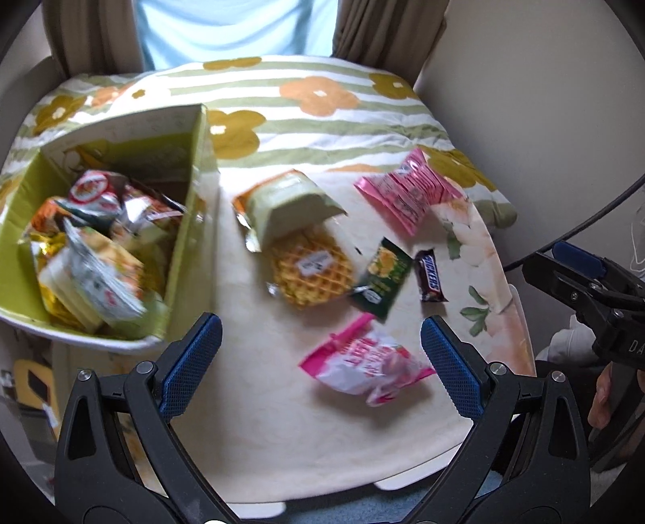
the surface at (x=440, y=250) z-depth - 0.327 m
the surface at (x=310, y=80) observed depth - 0.791 m
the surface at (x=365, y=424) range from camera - 0.206 m
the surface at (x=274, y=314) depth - 0.248 m
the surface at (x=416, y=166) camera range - 0.325 m
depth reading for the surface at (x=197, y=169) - 0.181 m
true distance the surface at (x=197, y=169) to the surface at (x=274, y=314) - 0.160 m
